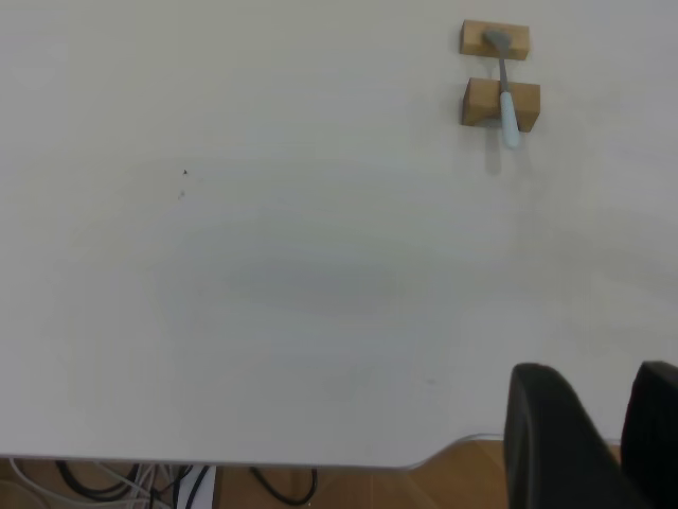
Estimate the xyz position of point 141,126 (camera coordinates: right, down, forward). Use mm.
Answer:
(-179, -119, 572)

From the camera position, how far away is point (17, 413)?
18.49 inches

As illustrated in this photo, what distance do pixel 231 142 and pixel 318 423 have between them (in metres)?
0.26

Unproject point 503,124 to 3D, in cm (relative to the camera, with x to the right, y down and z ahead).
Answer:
(12.9, -11.3, 53.6)

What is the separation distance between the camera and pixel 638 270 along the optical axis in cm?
52.6

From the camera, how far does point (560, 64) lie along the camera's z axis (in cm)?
61.0

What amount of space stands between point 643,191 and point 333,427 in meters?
0.33

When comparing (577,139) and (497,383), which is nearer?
(497,383)

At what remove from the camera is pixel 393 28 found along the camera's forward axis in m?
0.62

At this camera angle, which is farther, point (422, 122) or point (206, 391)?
point (422, 122)

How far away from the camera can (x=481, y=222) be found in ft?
1.77

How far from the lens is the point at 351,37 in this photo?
619 millimetres

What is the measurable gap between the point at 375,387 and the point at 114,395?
19.0cm

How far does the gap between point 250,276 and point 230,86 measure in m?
0.19

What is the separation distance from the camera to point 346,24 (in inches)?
24.63

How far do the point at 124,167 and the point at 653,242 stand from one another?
44.5 centimetres

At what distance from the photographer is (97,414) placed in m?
0.47

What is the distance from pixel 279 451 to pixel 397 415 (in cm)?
8.9

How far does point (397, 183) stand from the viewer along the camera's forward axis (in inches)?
21.83

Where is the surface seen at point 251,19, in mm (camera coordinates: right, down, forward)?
(-91, -232, 626)

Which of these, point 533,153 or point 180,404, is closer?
point 180,404
